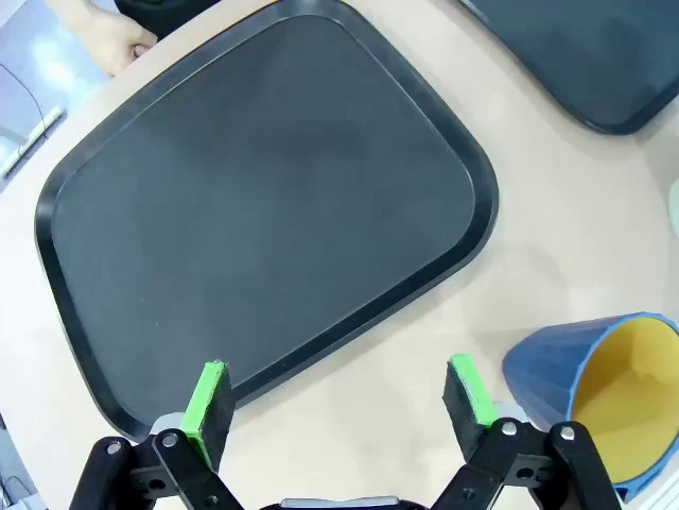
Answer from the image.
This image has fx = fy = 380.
the spot at pixel (161,283) z-depth: 267 mm.
camera range gap the spot at pixel (92,379) over the mug @ (595,398): 72 mm.
distance from camera to the spot at pixel (66,451): 263 mm.
camera range to the spot at pixel (361,217): 257 mm.
the spot at pixel (119,18) range from camera: 345 mm.
range to the spot at pixel (83,408): 266 mm.
the spot at pixel (398,134) depth value: 263 mm.
dist the spot at pixel (66,451) to the mug @ (595,398): 428 mm.
